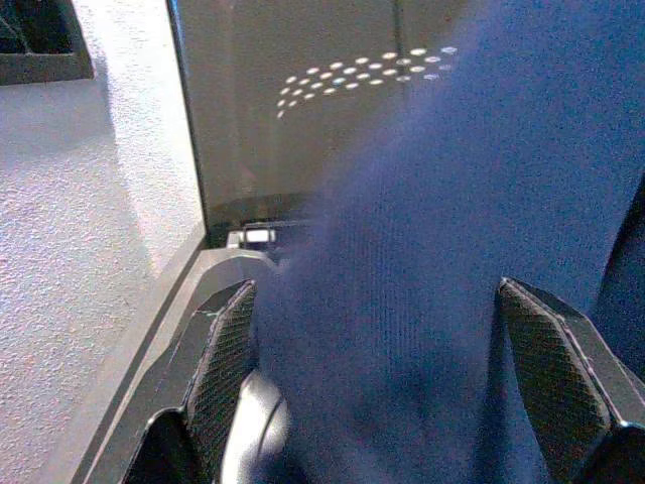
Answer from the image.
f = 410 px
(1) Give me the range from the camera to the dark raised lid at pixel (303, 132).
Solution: 14.9 inches
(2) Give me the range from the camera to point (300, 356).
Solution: 4.1 inches
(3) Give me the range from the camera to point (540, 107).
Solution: 4.2 inches
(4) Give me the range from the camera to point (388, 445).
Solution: 3.9 inches
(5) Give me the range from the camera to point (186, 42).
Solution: 13.9 inches
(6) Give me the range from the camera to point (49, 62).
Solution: 15.9 inches
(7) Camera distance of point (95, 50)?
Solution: 18.8 inches
